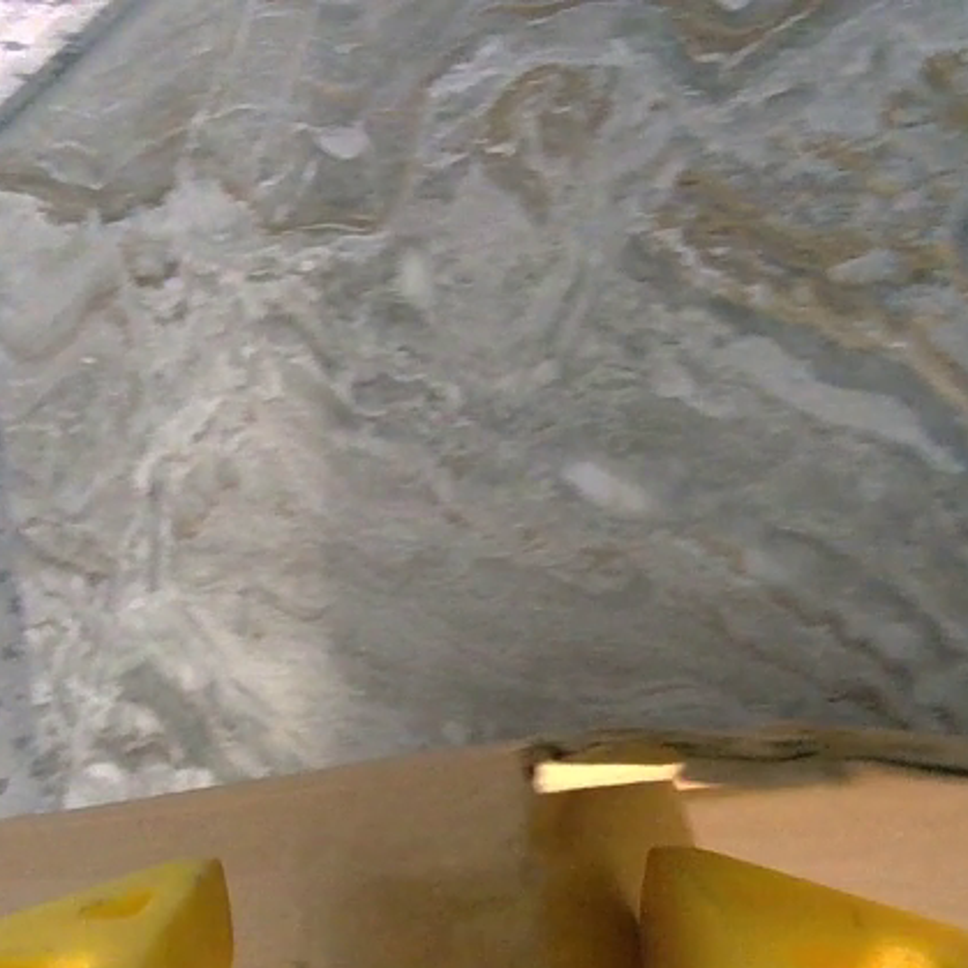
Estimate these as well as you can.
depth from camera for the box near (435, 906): approx. 9.7 cm
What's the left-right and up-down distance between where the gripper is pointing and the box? 0.0 cm to the left / 0.4 cm down
